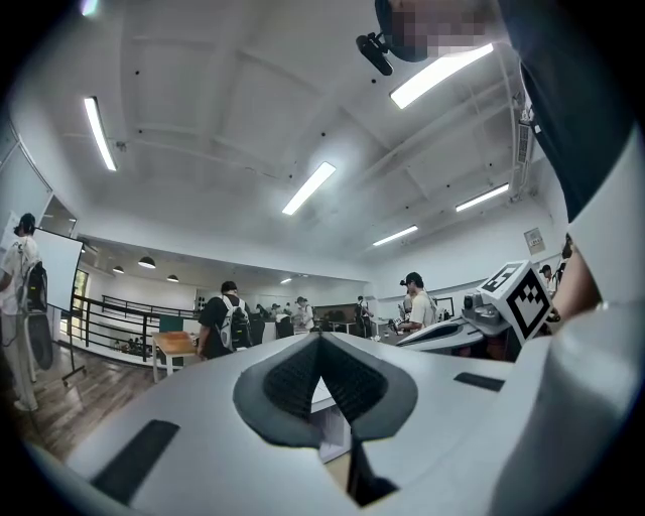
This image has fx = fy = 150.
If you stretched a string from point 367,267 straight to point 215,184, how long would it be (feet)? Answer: 17.4 feet.
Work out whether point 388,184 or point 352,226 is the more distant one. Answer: Point 352,226.
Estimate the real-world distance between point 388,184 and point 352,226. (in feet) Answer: 5.3 feet.
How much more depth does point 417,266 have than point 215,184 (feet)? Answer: 5.3 feet.
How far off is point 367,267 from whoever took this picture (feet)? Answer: 18.3 feet.
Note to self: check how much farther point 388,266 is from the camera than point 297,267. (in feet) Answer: 4.2 feet.
